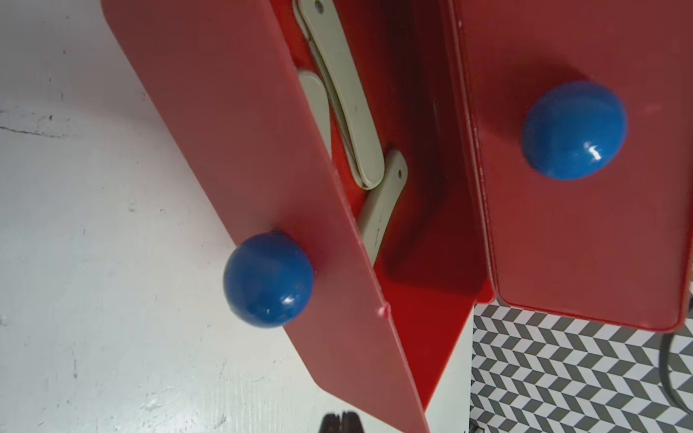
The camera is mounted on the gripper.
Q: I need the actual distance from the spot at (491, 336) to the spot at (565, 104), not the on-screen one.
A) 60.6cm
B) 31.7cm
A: A) 60.6cm
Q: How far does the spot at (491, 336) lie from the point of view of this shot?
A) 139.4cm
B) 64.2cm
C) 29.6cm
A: B) 64.2cm
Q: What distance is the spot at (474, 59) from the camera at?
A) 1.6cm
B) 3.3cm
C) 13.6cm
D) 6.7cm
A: C) 13.6cm
